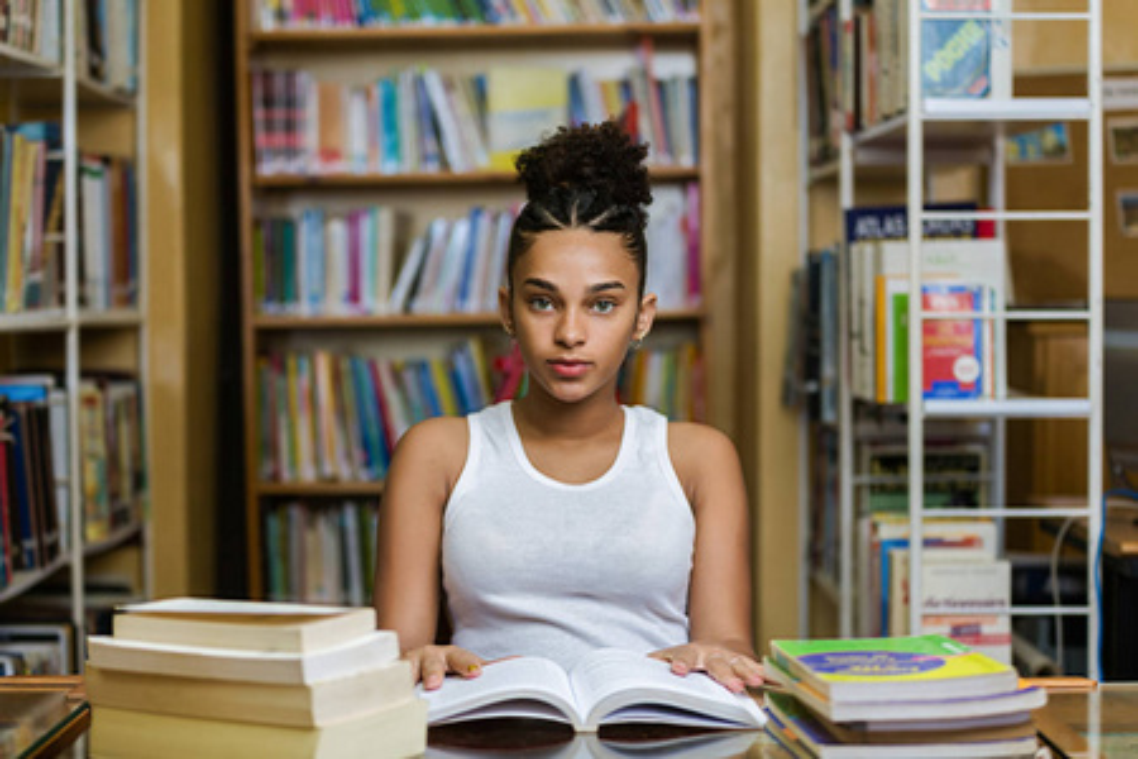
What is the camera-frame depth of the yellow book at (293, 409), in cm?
389.3
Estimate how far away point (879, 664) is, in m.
1.132
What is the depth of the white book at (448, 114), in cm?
381.8
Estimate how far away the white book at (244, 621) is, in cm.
108.9
